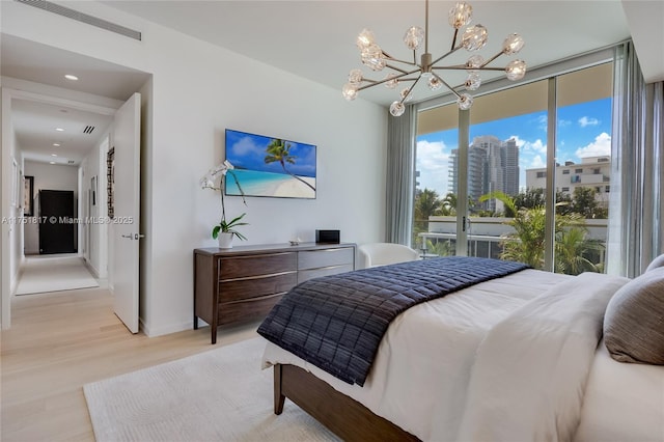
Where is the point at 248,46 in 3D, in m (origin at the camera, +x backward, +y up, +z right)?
(-3.26, 1.82, -0.87)

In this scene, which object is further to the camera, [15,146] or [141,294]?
[15,146]

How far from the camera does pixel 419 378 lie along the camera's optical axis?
116 centimetres

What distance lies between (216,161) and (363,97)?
247cm

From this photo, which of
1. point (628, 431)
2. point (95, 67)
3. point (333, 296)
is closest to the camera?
point (628, 431)

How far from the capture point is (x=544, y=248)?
3.55 meters

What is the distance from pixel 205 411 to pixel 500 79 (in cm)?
449

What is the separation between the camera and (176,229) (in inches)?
120

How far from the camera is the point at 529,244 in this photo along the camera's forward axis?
366cm

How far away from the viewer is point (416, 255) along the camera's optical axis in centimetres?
401

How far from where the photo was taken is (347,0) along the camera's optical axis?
2520 mm

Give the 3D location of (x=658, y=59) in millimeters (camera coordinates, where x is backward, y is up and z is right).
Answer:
(-2486, 1280, 2588)

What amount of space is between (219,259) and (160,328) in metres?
0.92

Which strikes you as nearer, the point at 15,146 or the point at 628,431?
the point at 628,431

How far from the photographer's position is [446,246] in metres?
4.43

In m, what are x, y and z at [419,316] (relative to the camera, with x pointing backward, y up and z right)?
(-1.31, -0.40, 0.37)

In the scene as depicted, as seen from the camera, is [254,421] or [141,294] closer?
[254,421]

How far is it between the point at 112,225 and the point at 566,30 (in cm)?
548

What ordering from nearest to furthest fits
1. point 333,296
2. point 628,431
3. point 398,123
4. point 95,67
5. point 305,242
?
point 628,431, point 333,296, point 95,67, point 305,242, point 398,123

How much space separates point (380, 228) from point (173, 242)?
3102 millimetres

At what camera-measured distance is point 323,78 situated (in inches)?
158

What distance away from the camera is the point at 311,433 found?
1645mm

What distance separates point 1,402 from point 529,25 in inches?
191
